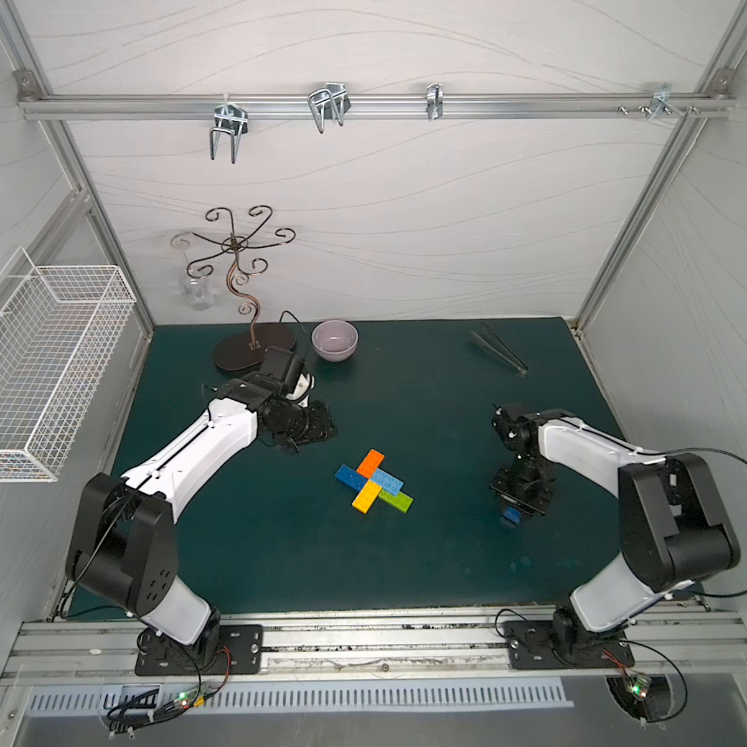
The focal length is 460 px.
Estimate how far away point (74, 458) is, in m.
0.636
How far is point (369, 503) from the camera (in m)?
0.903
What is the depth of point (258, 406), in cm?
60.5
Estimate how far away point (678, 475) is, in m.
0.521
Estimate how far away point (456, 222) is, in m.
1.033
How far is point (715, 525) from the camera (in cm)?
47.6
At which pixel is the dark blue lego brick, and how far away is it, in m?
(345, 473), 0.941 m
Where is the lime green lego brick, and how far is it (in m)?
(403, 502), 0.913 m
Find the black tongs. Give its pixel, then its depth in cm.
(510, 358), 115.4 cm
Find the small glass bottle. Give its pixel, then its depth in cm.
(197, 291), 100.5 cm
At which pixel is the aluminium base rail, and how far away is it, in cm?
(477, 645), 77.2 cm
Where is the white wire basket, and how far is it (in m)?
(57, 333), 0.777 m
